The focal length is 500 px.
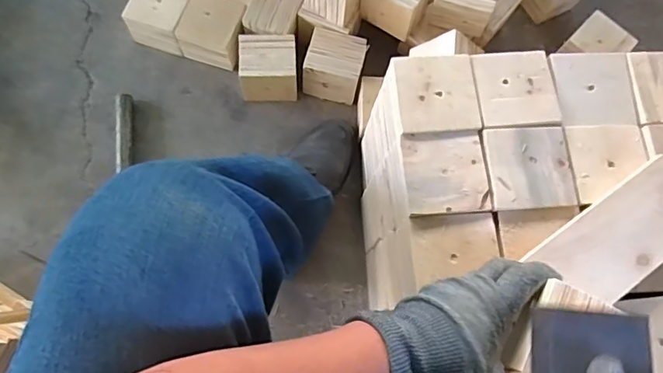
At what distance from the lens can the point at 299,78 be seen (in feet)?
2.83

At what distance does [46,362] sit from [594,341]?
0.36 meters

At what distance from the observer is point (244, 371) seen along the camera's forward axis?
0.28 meters

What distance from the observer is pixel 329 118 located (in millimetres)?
876

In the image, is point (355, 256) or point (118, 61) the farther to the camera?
point (118, 61)

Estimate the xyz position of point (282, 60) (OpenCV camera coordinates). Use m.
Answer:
(-0.080, -0.204, 0.803)

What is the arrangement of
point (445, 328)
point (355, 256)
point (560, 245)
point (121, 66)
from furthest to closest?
point (121, 66) > point (355, 256) > point (560, 245) > point (445, 328)

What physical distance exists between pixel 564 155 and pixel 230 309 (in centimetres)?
41.4

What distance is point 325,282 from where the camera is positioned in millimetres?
802

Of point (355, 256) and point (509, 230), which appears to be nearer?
point (509, 230)

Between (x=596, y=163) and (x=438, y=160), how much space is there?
179 millimetres

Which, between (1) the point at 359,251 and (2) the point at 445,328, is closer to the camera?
(2) the point at 445,328

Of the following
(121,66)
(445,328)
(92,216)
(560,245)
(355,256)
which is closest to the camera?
(92,216)

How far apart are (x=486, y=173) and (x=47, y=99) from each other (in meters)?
0.76

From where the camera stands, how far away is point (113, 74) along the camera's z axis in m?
0.91

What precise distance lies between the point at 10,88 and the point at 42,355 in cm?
75.6

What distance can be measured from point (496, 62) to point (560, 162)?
0.13 meters

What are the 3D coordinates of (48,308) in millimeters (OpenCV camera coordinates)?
(-169, 73, 296)

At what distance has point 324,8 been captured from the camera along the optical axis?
2.693 ft

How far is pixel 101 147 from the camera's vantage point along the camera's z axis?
0.83 m

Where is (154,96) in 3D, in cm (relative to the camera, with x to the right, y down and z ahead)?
(-31.4, -15.8, 87.7)

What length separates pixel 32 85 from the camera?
2.897 feet

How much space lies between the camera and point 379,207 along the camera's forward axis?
0.67 metres
